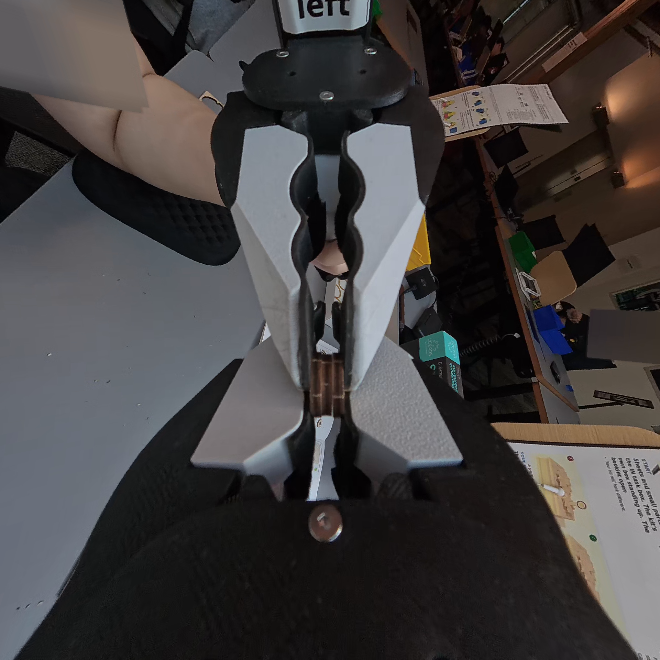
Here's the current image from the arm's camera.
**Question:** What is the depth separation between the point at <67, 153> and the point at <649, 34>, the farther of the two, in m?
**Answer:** 3.80

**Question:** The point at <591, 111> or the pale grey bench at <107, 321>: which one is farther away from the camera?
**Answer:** point at <591, 111>

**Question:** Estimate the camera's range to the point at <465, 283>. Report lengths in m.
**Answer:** 2.45

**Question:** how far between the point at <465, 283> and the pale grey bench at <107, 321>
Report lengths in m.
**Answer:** 2.63

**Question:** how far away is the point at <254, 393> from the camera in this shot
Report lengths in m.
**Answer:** 0.08

